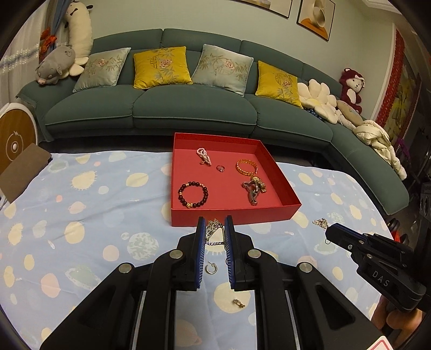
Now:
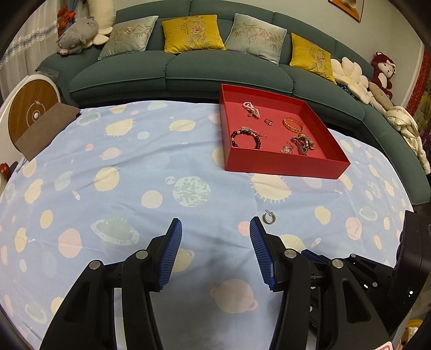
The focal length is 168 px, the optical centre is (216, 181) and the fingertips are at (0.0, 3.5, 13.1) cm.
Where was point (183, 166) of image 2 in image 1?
[135, 223]
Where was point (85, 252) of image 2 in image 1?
[63, 293]
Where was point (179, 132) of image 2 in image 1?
[133, 188]
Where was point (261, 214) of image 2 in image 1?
[204, 266]
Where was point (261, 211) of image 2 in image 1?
[204, 263]
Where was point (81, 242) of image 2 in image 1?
[59, 285]
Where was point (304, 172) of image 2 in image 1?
[249, 220]
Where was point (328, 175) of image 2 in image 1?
[279, 217]
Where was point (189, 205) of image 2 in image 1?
[141, 259]
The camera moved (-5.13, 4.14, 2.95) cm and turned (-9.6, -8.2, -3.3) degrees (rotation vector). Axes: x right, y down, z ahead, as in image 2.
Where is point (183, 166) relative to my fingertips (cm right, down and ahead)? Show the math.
In image 1: (135, 223)
Lens distortion: too large to triangulate
Depth by eye ~ 24.9 cm
Right of the camera = (x - centre x) * depth / focal length = (183 - 216) * 24.9 / 168 = -4.9 cm
Down from the camera = (y - centre y) * depth / focal length = (166 - 181) * 24.9 / 168 = -2.2 cm
Offset = (right, down, depth) - fingertips = (-4.9, -2.2, 24.9) - (0.0, 3.5, 13.1) = (-4.9, -5.7, 11.8) cm
Between the fingers? no
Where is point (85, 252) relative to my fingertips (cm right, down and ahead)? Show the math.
In image 1: (63, 293)
Lens distortion: too large to triangulate
Depth by eye ~ 14.7 cm
Right of the camera ~ -16.4 cm
Down from the camera ~ 8.9 cm
Offset = (right, down, depth) - fingertips = (-16.4, 8.9, 14.7) - (0.0, 3.5, 13.1) = (-16.4, 5.4, 1.6) cm
Between the fingers? no
